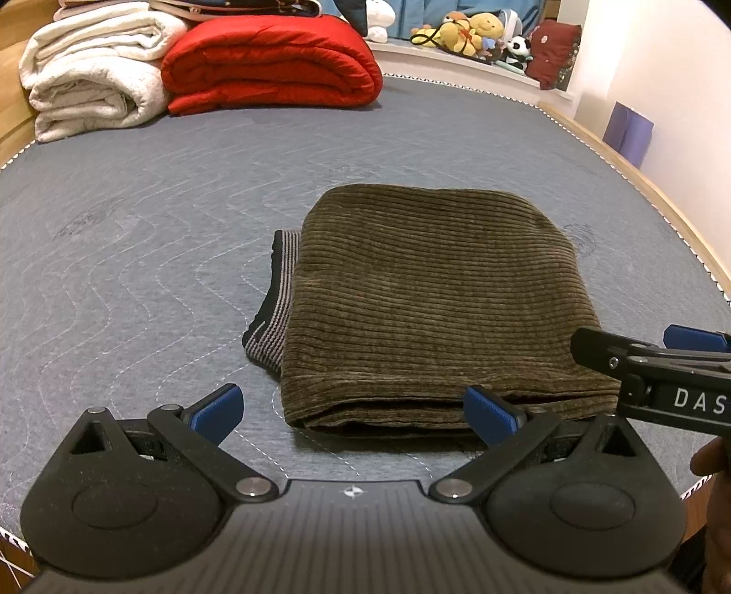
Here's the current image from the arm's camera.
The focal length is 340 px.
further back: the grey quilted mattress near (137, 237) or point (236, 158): Point (236, 158)
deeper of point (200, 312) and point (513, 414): Point (200, 312)
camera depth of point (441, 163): 53.2 centimeters
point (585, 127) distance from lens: 117.3 centimeters
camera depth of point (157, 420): 7.9 centimeters
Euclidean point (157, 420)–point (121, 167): 63.3 centimeters
